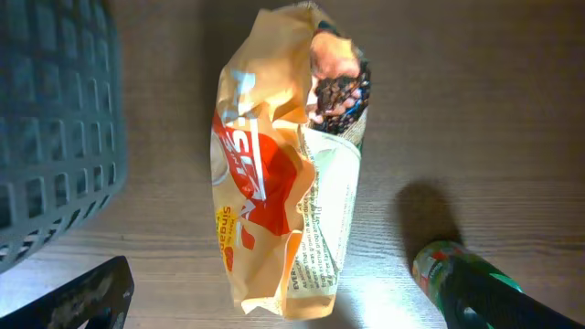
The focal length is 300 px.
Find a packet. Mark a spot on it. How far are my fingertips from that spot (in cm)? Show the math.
Where the fingertips would meet: pixel (289, 272), depth ≈ 9.5 cm
Packet: pixel (291, 114), depth ≈ 18.6 cm
Ahead = object depth - fingertip depth = 18.6 - 9.5 = 9.1 cm
Right of the fingertips ≈ 0.1 cm
Down from the fingertips ≈ -6.5 cm
Distance = √(ahead² + right² + down²) = √(9.1² + 0.1² + (-6.5)²) = 11.2 cm
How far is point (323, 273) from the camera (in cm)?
17.4
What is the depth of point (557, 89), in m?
0.31
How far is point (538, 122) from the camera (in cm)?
31.7
